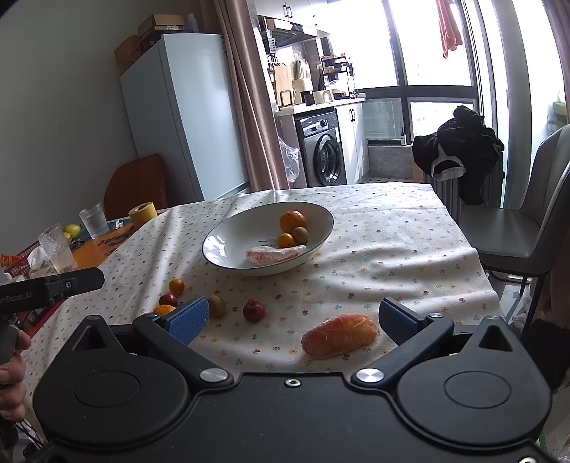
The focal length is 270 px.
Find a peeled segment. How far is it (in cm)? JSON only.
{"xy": [343, 333], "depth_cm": 23.7}
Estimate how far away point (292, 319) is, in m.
0.290
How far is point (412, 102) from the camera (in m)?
2.398
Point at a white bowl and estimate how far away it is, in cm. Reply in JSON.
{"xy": [248, 229], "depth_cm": 47.6}
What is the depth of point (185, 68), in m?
0.990
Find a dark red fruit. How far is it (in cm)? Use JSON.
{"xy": [254, 311], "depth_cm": 29.1}
